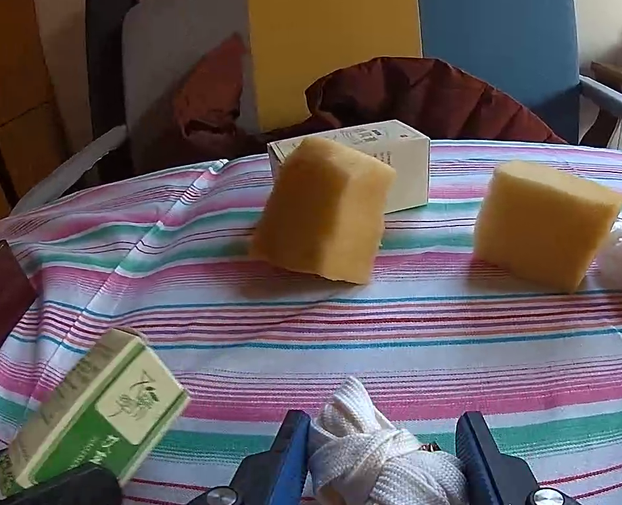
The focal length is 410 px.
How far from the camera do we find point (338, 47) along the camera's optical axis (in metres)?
0.805

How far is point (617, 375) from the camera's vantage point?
12.8cm

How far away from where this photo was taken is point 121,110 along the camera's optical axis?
1009mm

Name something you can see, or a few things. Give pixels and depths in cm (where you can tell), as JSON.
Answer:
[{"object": "white box", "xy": [392, 158]}, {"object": "knotted white strap", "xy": [386, 480], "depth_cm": 8.5}]

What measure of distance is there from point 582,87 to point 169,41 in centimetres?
98.2

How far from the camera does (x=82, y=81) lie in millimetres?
1175

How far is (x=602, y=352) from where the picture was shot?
141 millimetres

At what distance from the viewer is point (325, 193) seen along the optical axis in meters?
0.191

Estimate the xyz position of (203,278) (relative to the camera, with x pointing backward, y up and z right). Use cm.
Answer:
(-23.5, -1.4, -6.4)

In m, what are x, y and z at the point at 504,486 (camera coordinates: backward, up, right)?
(-0.069, -0.050, 0.041)

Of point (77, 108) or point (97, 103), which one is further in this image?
point (77, 108)

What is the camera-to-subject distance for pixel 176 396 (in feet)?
0.395

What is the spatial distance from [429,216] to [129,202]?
0.940 feet

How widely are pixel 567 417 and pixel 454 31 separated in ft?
2.804

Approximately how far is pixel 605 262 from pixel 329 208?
151 millimetres

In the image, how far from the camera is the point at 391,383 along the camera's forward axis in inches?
5.97

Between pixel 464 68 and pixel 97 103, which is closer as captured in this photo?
pixel 464 68

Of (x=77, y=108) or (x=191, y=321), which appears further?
(x=77, y=108)
